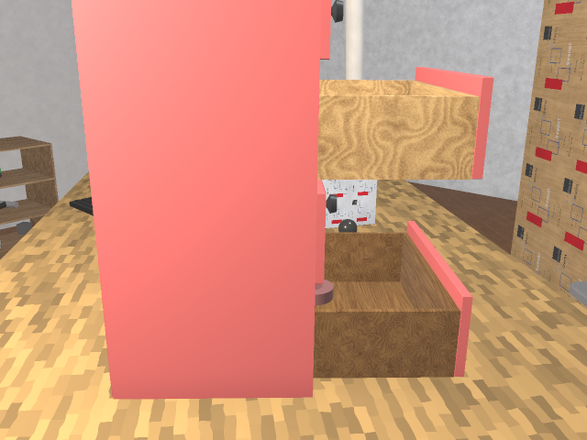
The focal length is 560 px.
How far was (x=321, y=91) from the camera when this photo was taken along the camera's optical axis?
88.2cm

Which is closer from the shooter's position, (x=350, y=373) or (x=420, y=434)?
(x=420, y=434)

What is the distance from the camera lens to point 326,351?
0.69m

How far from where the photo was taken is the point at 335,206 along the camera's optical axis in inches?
30.63

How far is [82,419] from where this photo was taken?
641 millimetres

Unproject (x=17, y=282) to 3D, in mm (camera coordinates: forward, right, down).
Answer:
(1005, -494, 112)

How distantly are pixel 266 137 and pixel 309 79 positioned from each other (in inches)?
2.95

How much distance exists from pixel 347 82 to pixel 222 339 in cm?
45.3

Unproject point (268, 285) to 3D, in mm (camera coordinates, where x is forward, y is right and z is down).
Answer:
(638, -29, 75)

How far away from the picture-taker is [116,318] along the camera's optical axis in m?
0.65

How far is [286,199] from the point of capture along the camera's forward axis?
1.996ft

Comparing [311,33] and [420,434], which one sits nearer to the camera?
[311,33]

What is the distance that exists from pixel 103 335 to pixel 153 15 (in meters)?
0.48

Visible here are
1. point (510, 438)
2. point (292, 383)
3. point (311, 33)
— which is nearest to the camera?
point (311, 33)

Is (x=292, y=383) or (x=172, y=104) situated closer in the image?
(x=172, y=104)

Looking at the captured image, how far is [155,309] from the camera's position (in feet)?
2.11

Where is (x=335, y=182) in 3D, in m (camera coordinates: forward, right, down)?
(1.290, 0.096, -0.086)

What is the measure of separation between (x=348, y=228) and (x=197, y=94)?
707 mm

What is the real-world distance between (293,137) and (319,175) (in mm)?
58

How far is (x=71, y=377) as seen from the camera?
72.2cm

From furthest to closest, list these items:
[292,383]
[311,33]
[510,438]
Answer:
[292,383] → [510,438] → [311,33]

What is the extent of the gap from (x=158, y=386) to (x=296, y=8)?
0.46 meters

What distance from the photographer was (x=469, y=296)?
2.199 ft
